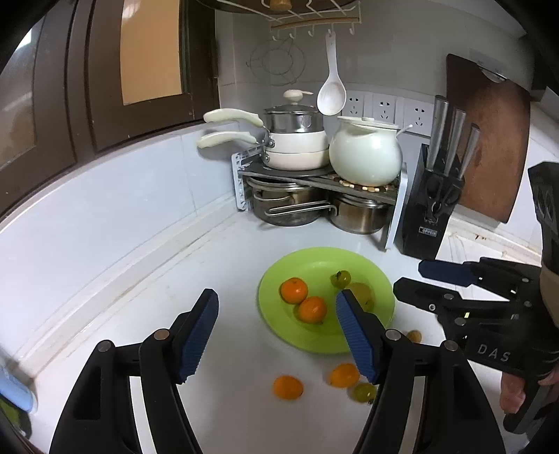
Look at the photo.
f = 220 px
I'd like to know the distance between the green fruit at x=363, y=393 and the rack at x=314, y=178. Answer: About 40.1 centimetres
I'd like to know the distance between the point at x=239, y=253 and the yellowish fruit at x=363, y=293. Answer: About 26.7 centimetres
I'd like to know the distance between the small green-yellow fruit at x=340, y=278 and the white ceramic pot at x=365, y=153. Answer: About 22.4 centimetres
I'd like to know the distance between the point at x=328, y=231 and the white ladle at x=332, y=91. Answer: About 33.6 centimetres
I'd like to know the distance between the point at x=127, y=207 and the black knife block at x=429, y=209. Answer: About 58.2 centimetres
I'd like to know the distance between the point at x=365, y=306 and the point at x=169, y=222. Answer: About 41.7 centimetres
